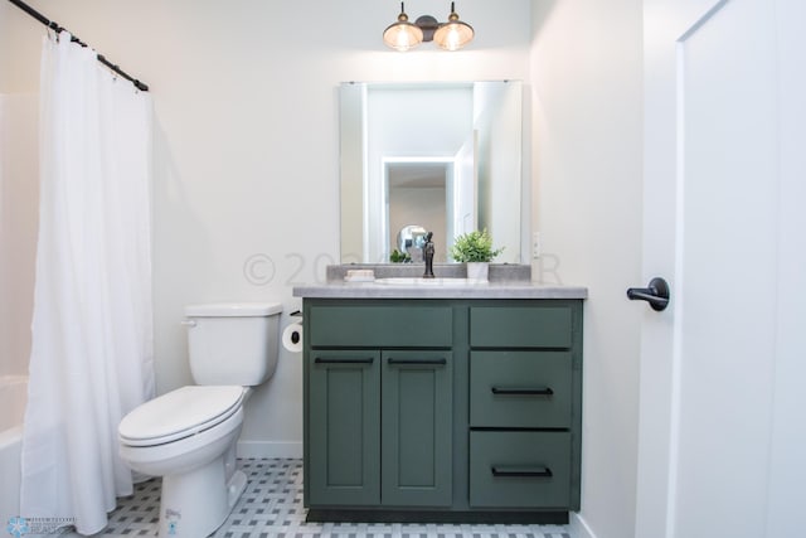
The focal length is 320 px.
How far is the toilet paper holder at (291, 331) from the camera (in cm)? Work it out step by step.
Edges: (296, 309), (295, 353)
Actual span: about 19.8 cm
Span in pixels = sqrt((296 - 295)^2 + (353 - 309)^2) = 44 px
Distance from the camera = focal length * actual span / span in pixels = 320 * 19.8 / 44 = 144.0 cm
